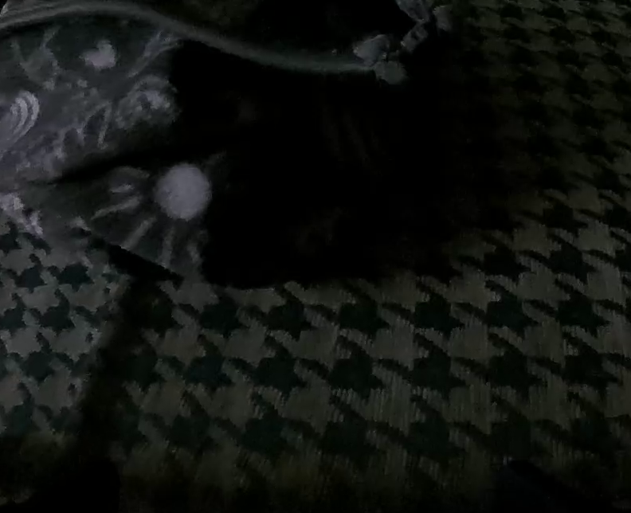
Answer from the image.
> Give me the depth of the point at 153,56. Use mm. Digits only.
158
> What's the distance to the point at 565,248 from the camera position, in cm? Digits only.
20.3
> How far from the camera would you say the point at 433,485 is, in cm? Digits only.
15.9
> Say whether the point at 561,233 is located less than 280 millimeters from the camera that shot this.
yes
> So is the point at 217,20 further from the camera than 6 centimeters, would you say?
yes
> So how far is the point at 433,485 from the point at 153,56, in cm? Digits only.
14.6
